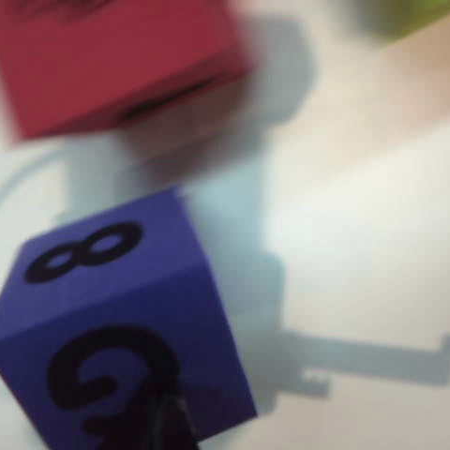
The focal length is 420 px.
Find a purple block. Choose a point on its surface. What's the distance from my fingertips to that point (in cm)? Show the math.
Where the fingertips would meet: pixel (158, 396), depth ≈ 9.5 cm
Purple block: pixel (108, 307), depth ≈ 8.5 cm
Ahead = object depth - fingertip depth = 8.5 - 9.5 = -1.0 cm
Right of the fingertips ≈ -0.9 cm
Down from the fingertips ≈ -2.2 cm
Total distance = sqrt(ahead^2 + right^2 + down^2) = sqrt((-1.0)^2 + (-0.9)^2 + (-2.2)^2) = 2.6 cm
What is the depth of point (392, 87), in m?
0.116
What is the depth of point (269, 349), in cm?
14.7
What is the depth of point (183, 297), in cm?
8.7
